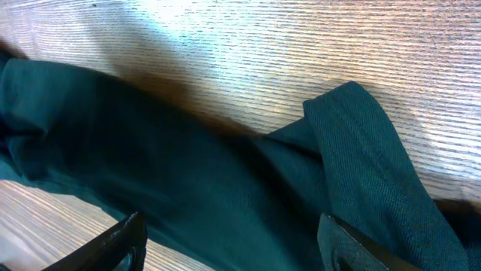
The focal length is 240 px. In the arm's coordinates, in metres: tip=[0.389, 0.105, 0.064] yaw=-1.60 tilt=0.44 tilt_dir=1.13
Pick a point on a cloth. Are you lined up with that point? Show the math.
Cloth: at (188, 165)
Going straight down, the gripper lands at: (281, 164)
Offset right in the picture ≈ -0.063 m
Offset up in the picture ≈ -0.008 m
Picture right, in the arm's axes = (cos(yaw), sin(yaw)) = (cos(-1.60), sin(-1.60)) = (-0.029, -1.000)
Picture up, in the arm's axes = (-sin(yaw), cos(yaw)) = (1.000, -0.029)
Move = offset right * picture right + offset up * picture up = -0.063 * (-0.029, -1.000) + (-0.008) * (1.000, -0.029) = (-0.006, 0.063) m
Target = tip + move = (0.389, 0.105) + (-0.006, 0.063) = (0.383, 0.168) m
Distance to move = sqrt((-0.006)^2 + 0.063^2) = 0.063 m
Lined up (within 0.02 m)? 0.063 >= 0.02, so no
